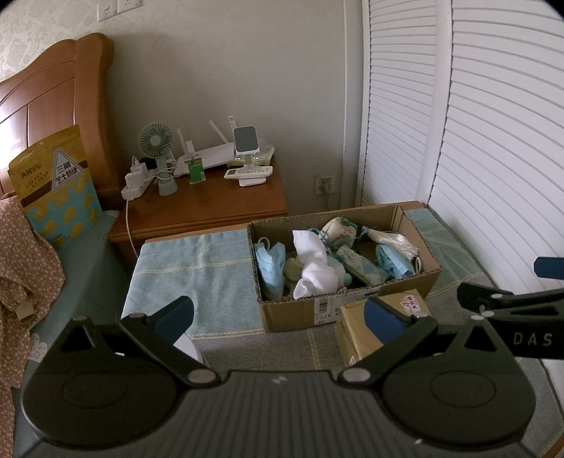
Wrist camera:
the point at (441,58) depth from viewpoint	33.4 cm.
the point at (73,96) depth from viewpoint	54.2 cm.
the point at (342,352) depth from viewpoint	26.1 cm.
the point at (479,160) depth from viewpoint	33.3 cm.
